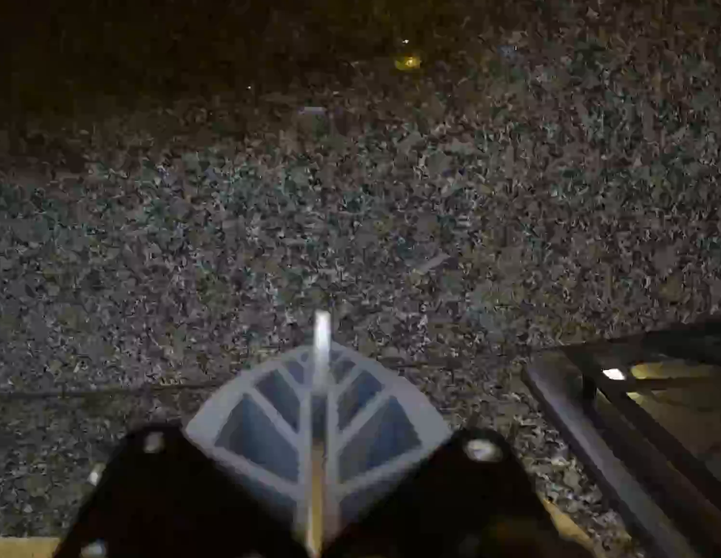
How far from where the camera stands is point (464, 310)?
48.0cm

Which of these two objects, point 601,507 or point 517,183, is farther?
point 517,183

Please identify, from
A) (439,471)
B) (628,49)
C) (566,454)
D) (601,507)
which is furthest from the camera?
(628,49)

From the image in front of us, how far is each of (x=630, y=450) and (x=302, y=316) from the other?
29.6 cm

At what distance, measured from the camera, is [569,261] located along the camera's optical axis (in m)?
0.475

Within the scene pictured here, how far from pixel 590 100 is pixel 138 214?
455 millimetres

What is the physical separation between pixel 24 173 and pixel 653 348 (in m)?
0.610

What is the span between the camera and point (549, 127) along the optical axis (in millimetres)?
441

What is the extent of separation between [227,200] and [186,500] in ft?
1.303

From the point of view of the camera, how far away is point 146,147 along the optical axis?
0.419 metres

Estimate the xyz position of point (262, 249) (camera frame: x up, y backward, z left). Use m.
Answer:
(0.026, -0.452, 0.094)

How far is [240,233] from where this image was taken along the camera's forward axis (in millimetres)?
447

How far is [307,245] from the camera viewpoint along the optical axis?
454 mm

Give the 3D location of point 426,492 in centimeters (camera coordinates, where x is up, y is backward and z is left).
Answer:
(-3.3, -7.4, -1.0)

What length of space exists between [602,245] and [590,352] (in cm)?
12.4

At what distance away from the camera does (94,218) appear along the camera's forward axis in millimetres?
433

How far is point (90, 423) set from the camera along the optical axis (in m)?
0.422

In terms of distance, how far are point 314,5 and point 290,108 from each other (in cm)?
9.8

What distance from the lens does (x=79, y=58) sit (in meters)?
0.392

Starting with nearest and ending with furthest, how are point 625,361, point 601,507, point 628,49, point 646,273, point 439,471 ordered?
1. point 439,471
2. point 601,507
3. point 625,361
4. point 628,49
5. point 646,273

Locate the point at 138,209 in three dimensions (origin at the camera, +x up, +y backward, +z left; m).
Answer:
(0.065, -0.434, 0.216)

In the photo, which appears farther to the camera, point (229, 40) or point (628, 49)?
point (628, 49)

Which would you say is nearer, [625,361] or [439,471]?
[439,471]
